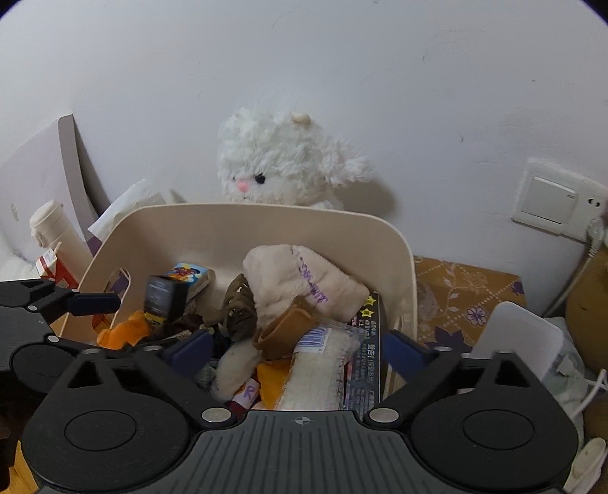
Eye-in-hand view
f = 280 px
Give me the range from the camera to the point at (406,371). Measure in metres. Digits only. 0.107
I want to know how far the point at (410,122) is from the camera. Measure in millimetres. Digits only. 256
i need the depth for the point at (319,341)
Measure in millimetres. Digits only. 185
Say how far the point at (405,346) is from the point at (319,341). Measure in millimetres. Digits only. 84
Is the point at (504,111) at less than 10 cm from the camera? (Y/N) N
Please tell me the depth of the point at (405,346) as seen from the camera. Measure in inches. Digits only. 4.3
